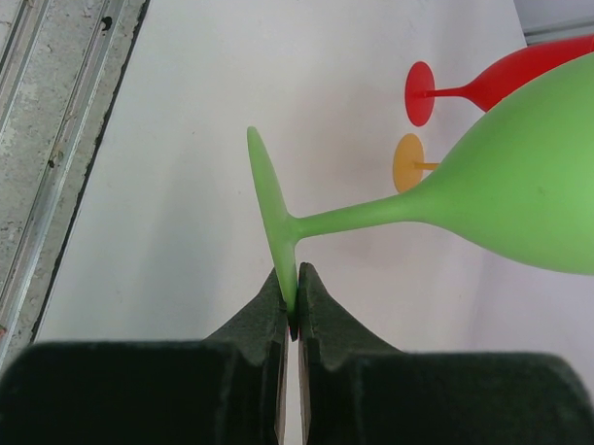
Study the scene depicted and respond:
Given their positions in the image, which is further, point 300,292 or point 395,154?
point 395,154

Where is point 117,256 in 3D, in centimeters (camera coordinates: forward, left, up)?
(22.2, 10.6, -2.0)

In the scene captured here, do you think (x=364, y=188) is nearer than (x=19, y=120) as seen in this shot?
No

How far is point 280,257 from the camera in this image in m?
0.121

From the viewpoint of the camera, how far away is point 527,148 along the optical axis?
4.29 inches

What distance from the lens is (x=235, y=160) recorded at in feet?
0.903

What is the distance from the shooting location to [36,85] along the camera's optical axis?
0.599 ft

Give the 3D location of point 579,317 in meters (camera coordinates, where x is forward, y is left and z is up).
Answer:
(0.633, -0.479, -0.161)

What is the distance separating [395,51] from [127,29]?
0.954 ft

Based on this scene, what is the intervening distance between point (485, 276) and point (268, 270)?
0.586 m

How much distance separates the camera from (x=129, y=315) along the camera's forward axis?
0.232 meters

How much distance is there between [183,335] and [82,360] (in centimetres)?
24.6

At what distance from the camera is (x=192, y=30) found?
0.777 ft

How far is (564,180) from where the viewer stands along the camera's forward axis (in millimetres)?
105

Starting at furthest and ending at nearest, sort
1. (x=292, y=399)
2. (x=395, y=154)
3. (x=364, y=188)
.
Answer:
(x=395, y=154) → (x=364, y=188) → (x=292, y=399)

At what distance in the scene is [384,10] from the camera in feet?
1.257

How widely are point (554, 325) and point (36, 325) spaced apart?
0.752 meters

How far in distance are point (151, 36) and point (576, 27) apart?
0.867 meters

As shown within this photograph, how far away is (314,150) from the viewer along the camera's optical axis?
33.5 centimetres

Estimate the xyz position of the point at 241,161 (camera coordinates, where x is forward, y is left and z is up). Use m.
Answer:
(0.279, 0.041, 0.044)

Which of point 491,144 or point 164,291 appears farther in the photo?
point 164,291

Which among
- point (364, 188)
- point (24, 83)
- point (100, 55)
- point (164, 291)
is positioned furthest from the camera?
point (364, 188)

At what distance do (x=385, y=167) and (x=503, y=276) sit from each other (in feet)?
1.485
